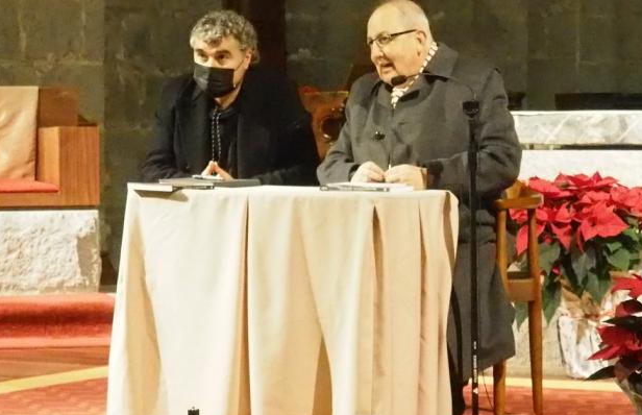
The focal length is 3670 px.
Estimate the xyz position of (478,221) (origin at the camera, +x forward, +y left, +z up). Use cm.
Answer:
(1068, -46, -4)

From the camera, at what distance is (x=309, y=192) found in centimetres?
983

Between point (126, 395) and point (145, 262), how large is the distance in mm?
376

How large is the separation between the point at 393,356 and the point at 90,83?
8545 millimetres

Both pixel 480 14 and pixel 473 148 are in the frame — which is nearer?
pixel 473 148

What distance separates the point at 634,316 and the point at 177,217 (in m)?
2.47

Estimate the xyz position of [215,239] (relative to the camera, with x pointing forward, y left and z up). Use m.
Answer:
(9.91, 0.29, -0.09)

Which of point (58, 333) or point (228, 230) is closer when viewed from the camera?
point (228, 230)

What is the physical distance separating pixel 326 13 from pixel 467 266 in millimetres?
11049

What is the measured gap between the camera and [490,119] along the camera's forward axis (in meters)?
10.6

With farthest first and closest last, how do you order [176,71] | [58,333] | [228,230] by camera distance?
1. [176,71]
2. [58,333]
3. [228,230]

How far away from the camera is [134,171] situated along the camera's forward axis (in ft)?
65.3

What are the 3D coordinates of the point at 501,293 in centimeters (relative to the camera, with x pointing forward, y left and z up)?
(1068, -53, -25)

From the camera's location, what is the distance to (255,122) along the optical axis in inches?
456

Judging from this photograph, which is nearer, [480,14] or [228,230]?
[228,230]

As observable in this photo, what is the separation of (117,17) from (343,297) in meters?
10.2

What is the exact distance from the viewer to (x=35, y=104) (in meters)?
16.3

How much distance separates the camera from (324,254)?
976cm

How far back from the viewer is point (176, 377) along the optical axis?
33.1 ft

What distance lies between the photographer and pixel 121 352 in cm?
1016

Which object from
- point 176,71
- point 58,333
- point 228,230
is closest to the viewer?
point 228,230

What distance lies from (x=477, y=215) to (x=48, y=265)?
18.3 feet

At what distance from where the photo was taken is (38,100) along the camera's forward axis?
16.4 metres
